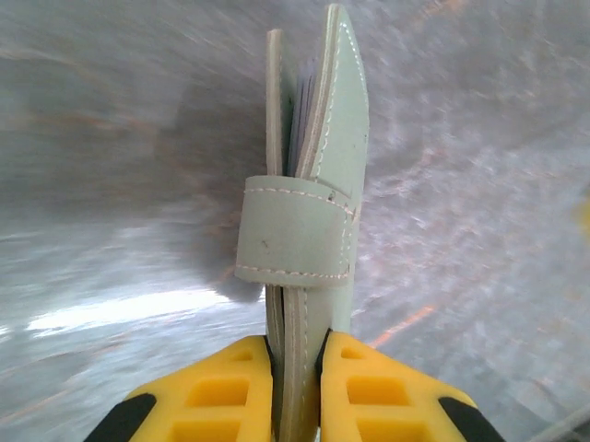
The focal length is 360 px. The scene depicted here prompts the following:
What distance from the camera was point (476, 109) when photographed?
191mm

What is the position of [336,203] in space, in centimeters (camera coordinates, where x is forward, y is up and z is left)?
(8.0, 0.4, -1.0)

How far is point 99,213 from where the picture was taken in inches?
4.71

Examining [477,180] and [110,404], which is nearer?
[110,404]

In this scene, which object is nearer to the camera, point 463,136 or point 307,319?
point 307,319

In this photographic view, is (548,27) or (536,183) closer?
(548,27)

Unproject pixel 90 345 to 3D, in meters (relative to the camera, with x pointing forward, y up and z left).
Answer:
(0.131, -0.045, 0.073)

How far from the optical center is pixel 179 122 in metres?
0.123

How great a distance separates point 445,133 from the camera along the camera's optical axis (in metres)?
0.185

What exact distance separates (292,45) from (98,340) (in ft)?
0.427

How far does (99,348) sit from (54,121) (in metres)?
0.081

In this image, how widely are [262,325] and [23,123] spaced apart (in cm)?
11.7

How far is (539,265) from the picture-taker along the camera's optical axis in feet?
0.897

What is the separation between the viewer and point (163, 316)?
0.141 meters

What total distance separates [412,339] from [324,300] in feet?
0.536

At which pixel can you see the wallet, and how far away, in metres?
(300, 230), 0.075 metres

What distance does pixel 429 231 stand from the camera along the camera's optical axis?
0.201m

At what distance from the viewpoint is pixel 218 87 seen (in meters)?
0.126
